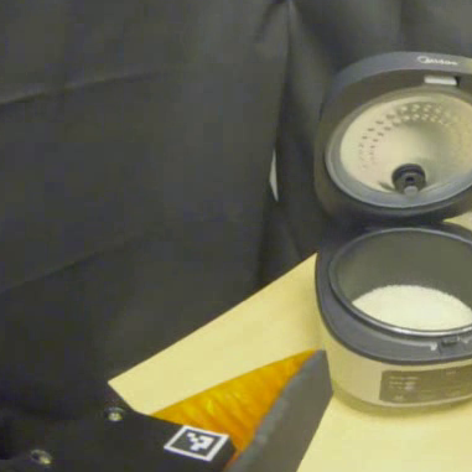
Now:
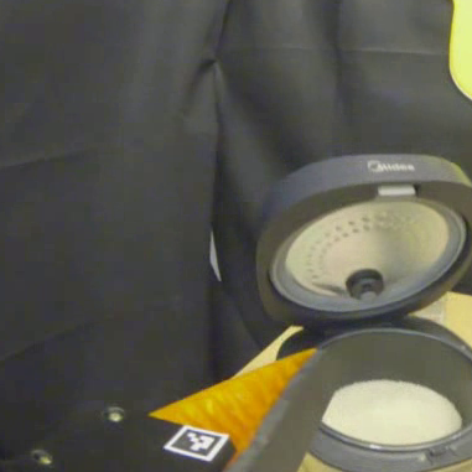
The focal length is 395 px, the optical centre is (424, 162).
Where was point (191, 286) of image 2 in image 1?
[249, 197]
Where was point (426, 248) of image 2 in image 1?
[467, 149]
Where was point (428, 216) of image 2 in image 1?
[469, 114]
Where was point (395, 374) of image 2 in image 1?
[423, 278]
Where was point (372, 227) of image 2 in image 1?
[418, 120]
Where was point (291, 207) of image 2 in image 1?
[345, 89]
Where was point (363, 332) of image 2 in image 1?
[402, 230]
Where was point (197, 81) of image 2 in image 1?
[270, 14]
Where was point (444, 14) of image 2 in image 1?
out of view
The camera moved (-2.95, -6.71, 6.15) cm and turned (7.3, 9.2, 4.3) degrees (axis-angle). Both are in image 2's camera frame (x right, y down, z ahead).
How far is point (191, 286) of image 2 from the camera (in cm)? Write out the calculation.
Same point in image 1: (249, 197)
Lens distortion: too large to triangulate
Depth by eye ≈ 78.7 cm
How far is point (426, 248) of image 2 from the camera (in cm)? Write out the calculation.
Same point in image 1: (467, 149)
Lens distortion: too large to triangulate
Depth by eye ≈ 43.9 cm
